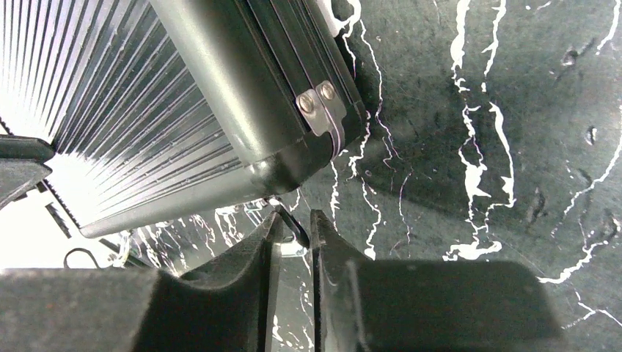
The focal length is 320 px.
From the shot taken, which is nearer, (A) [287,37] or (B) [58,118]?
(A) [287,37]

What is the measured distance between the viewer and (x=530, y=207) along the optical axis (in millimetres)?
124

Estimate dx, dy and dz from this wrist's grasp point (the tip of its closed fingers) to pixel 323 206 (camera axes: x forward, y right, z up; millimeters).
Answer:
(43, 15, 1)

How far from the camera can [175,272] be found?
42.3 cm

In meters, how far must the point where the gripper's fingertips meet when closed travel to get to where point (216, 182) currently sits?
0.048

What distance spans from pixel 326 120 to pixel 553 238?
0.103 meters

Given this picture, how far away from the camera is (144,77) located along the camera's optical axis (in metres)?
0.113

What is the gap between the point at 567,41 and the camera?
0.308 feet

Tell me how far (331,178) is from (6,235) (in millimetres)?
777

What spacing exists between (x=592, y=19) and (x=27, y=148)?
29.0 cm

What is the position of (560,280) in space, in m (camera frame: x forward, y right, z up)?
(0.131, 0.104, -0.042)

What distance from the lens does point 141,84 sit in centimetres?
11.6

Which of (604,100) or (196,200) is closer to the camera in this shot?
(604,100)

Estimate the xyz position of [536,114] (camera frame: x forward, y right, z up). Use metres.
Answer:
(0.108, 0.077, 0.022)

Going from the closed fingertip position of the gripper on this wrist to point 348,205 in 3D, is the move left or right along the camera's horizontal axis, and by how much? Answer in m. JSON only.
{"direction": "right", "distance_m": 0.028}

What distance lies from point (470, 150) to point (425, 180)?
25 millimetres

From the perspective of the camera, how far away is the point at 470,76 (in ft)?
0.371

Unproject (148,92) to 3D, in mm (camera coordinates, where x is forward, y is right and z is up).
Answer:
(116, -60, 32)

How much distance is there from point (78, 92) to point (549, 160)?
209 millimetres

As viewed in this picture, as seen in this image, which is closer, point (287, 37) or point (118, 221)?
point (287, 37)

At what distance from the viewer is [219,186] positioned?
111 millimetres

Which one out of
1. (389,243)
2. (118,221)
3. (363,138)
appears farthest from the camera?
(118,221)

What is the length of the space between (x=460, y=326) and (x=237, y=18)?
3.50 inches

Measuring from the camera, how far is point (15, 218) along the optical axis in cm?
63.7

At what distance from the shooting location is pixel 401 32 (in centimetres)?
11.9

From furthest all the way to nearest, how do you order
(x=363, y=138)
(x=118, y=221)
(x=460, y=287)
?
(x=118, y=221), (x=363, y=138), (x=460, y=287)

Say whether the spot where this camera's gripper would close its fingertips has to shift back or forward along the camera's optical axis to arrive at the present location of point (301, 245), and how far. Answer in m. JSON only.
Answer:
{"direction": "forward", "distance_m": 0.073}
